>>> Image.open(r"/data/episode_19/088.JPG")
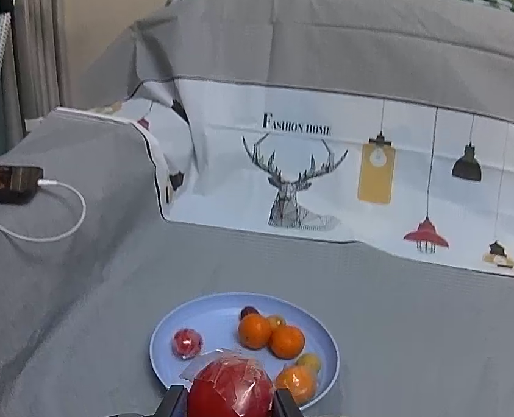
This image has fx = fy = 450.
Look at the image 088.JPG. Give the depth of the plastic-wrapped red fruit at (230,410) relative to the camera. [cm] 11.8 cm.
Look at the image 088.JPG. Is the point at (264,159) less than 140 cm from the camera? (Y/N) Y.
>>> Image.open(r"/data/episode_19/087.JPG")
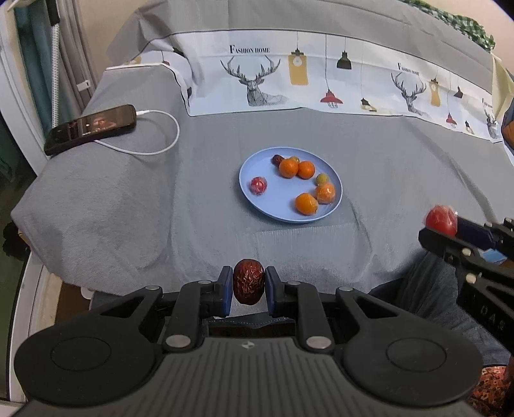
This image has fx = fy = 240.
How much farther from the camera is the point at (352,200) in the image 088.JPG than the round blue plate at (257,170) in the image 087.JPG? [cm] 32.6 cm.
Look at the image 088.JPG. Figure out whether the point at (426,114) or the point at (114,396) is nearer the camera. The point at (114,396).
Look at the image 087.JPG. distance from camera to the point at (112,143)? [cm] 30.1 cm.
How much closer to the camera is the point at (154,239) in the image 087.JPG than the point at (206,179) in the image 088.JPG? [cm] 52.9 cm.
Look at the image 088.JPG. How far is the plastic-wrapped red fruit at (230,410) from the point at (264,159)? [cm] 74.4 cm.
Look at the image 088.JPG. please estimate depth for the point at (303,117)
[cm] 83.8 cm.
